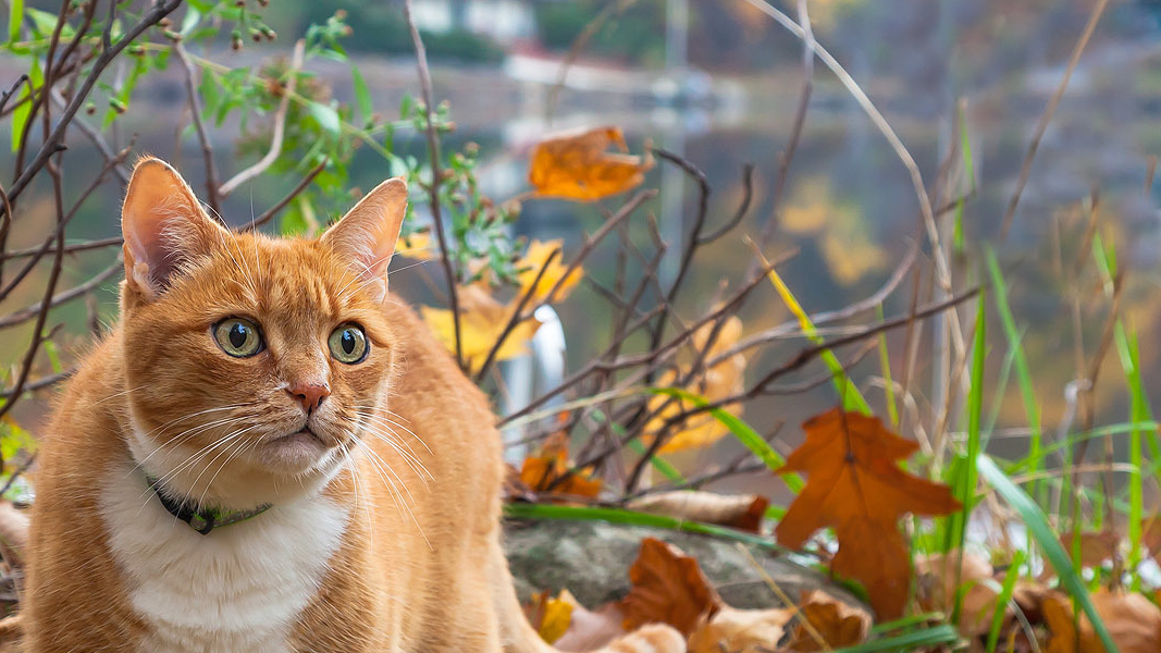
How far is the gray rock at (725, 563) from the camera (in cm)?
282.4
